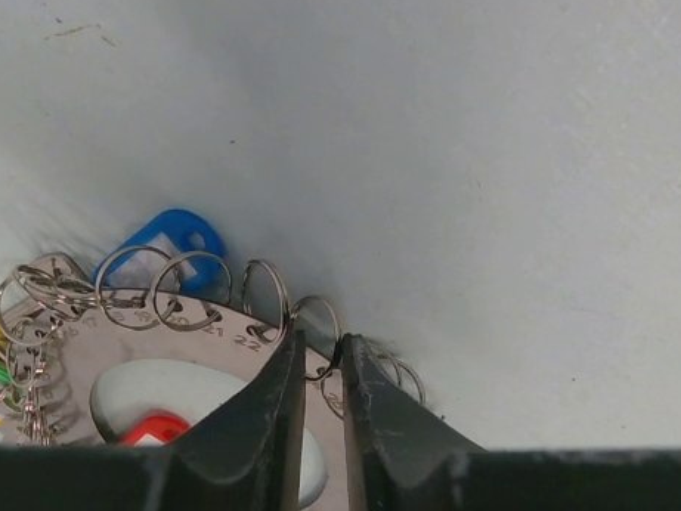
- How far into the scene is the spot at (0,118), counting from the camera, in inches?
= 5.9
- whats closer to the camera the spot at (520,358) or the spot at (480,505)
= spot at (480,505)
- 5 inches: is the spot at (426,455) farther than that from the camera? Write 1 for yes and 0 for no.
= 0
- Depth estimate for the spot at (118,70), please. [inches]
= 5.2
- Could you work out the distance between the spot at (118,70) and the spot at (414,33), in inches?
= 2.7
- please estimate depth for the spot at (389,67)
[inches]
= 4.6
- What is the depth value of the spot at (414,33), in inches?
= 4.5
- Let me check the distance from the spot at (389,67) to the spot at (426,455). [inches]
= 3.0
